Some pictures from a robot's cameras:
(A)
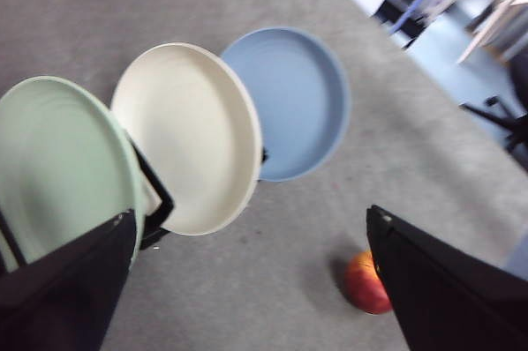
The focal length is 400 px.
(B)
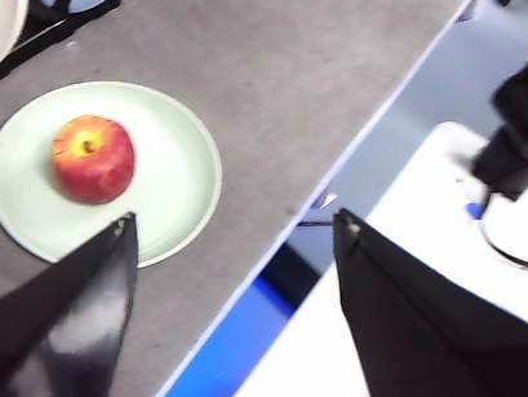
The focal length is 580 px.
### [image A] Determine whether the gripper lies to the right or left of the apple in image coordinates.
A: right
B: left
B

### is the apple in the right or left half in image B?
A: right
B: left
B

